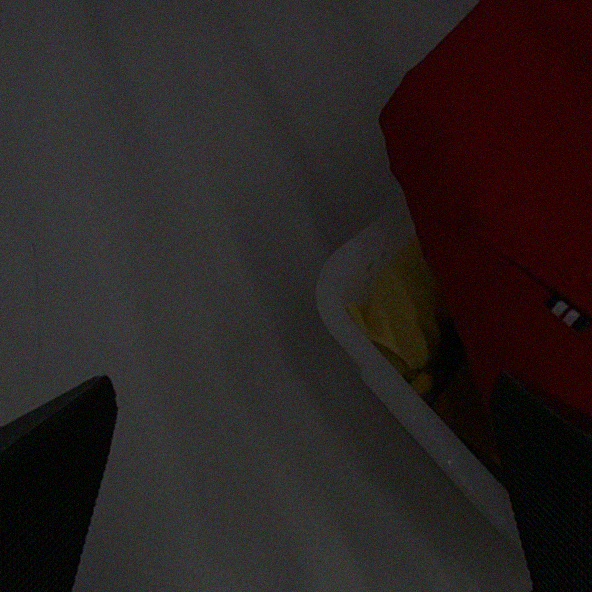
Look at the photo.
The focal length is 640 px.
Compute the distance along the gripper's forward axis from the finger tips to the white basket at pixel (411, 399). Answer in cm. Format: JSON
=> {"answer_cm": 9.0}
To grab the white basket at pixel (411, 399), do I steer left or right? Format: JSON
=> {"answer": "right"}
